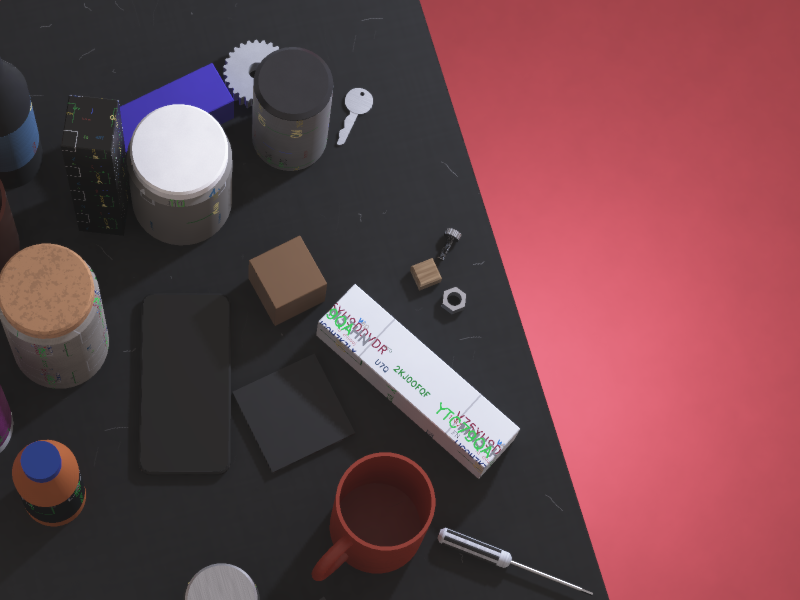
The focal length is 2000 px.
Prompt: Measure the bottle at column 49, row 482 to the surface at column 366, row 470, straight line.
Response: 25 cm

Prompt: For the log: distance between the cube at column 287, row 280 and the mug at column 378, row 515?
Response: 21 cm

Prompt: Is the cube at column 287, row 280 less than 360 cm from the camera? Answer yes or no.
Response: yes

